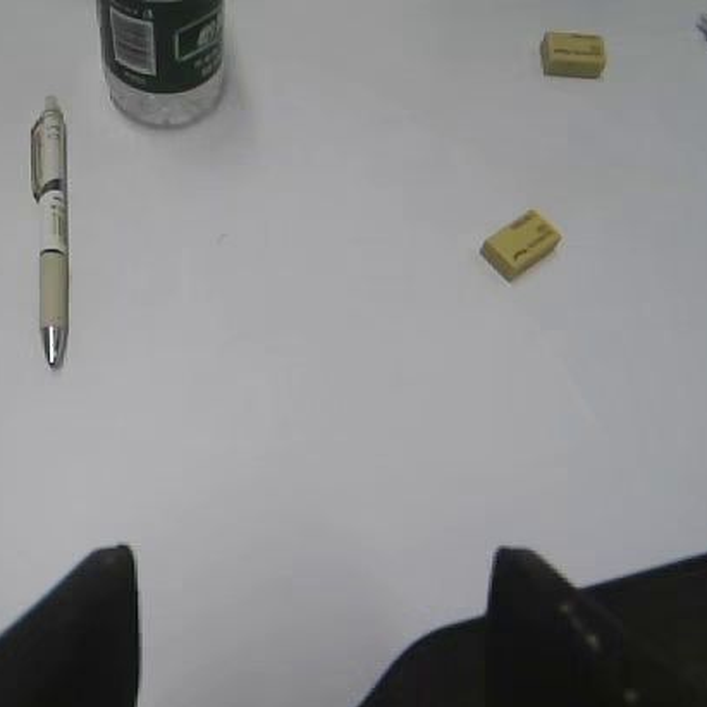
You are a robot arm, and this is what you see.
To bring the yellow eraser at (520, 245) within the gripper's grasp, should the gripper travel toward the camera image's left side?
no

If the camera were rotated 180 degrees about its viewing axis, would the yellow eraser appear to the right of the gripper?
no

